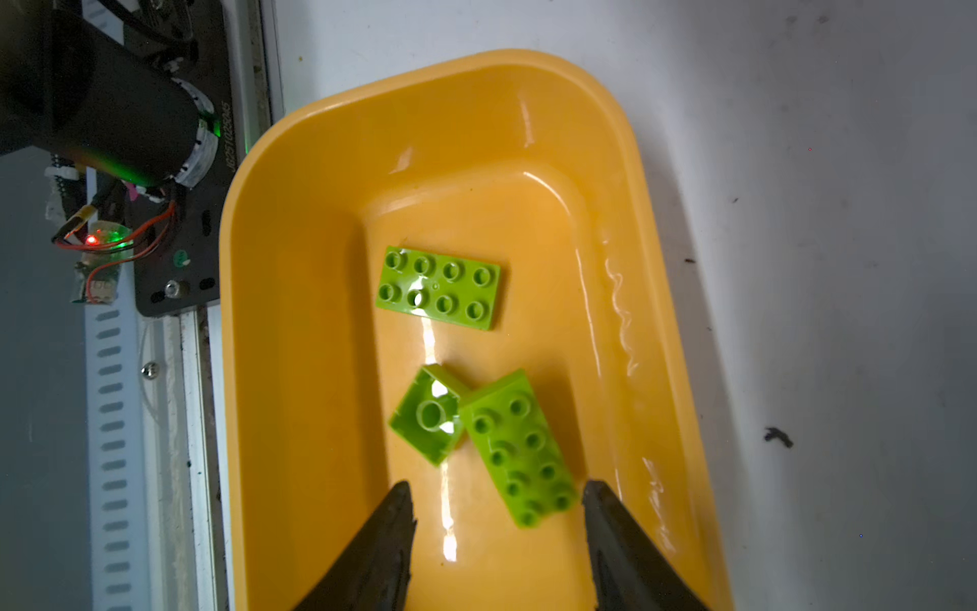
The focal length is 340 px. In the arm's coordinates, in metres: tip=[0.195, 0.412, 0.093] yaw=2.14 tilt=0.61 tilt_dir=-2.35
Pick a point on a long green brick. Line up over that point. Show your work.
Long green brick: pixel (518, 449)
Going straight down, the gripper lands at: (508, 448)
Offset right in the picture: about 0.004 m
Offset up in the picture: about 0.000 m
Picture right, in the arm's axes = (cos(yaw), sin(yaw)) = (cos(2.14), sin(2.14)) = (-0.539, 0.842)
Picture up, in the arm's axes = (-sin(yaw), cos(yaw)) = (-0.842, -0.539)
Move = offset right * picture right + offset up * picture up = 0.004 * (-0.539, 0.842) + 0.000 * (-0.842, -0.539) = (-0.002, 0.003) m
New position = tip + move = (0.195, 0.412) + (-0.002, 0.003) = (0.193, 0.415) m
Length of the move = sqrt((-0.002)^2 + 0.003^2) = 0.004 m
Lined up before moving (within 0.02 m)? 0.004 < 0.02, so yes
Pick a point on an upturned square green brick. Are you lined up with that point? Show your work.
Upturned square green brick: pixel (429, 415)
Going straight down, the gripper lands at: (508, 448)
Offset right in the picture: about -0.040 m
Offset up in the picture: about 0.009 m
Picture right, in the arm's axes = (cos(yaw), sin(yaw)) = (cos(2.14), sin(2.14)) = (-0.539, 0.842)
Picture up, in the arm's axes = (-sin(yaw), cos(yaw)) = (-0.842, -0.539)
Move = offset right * picture right + offset up * picture up = -0.040 * (-0.539, 0.842) + 0.009 * (-0.842, -0.539) = (0.014, -0.039) m
New position = tip + move = (0.195, 0.412) + (0.014, -0.039) = (0.209, 0.373) m
Length of the move = sqrt(0.014^2 + (-0.039)^2) = 0.041 m
Lined up (within 0.02 m)? 0.041 >= 0.02, so no
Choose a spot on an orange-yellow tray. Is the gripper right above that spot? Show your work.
Orange-yellow tray: pixel (233, 317)
Going straight down, the gripper lands at: (508, 448)
Offset right in the picture: about -0.104 m
Offset up in the picture: about 0.050 m
Picture right, in the arm's axes = (cos(yaw), sin(yaw)) = (cos(2.14), sin(2.14)) = (-0.539, 0.842)
Picture up, in the arm's axes = (-sin(yaw), cos(yaw)) = (-0.842, -0.539)
Move = offset right * picture right + offset up * picture up = -0.104 * (-0.539, 0.842) + 0.050 * (-0.842, -0.539) = (0.014, -0.115) m
New position = tip + move = (0.195, 0.412) + (0.014, -0.115) = (0.209, 0.297) m
Length of the move = sqrt(0.014^2 + (-0.115)^2) = 0.116 m
Lined up (within 0.02 m)? 0.116 >= 0.02, so no
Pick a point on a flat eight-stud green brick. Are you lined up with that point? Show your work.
Flat eight-stud green brick: pixel (438, 288)
Going straight down, the gripper lands at: (508, 448)
Offset right in the picture: about -0.038 m
Offset up in the picture: about 0.068 m
Picture right, in the arm's axes = (cos(yaw), sin(yaw)) = (cos(2.14), sin(2.14)) = (-0.539, 0.842)
Picture up, in the arm's axes = (-sin(yaw), cos(yaw)) = (-0.842, -0.539)
Move = offset right * picture right + offset up * picture up = -0.038 * (-0.539, 0.842) + 0.068 * (-0.842, -0.539) = (-0.037, -0.069) m
New position = tip + move = (0.195, 0.412) + (-0.037, -0.069) = (0.158, 0.343) m
Length of the move = sqrt((-0.037)^2 + (-0.069)^2) = 0.078 m
Lined up (within 0.02 m)? 0.078 >= 0.02, so no
